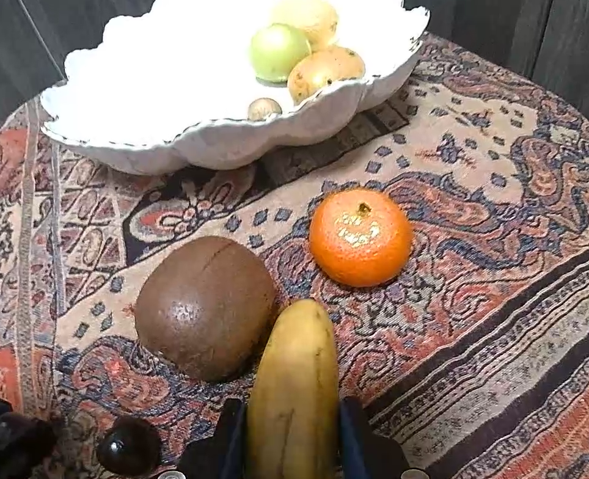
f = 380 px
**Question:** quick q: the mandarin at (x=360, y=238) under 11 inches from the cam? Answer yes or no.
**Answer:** Yes

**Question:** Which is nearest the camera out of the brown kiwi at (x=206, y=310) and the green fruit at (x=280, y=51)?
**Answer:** The brown kiwi

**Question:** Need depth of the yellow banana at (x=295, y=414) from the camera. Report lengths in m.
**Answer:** 0.103 meters

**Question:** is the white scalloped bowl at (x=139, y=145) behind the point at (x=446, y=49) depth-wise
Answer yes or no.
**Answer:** No

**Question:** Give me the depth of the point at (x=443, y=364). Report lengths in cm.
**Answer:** 15.3 centimeters

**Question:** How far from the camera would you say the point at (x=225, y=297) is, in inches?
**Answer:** 5.5 inches

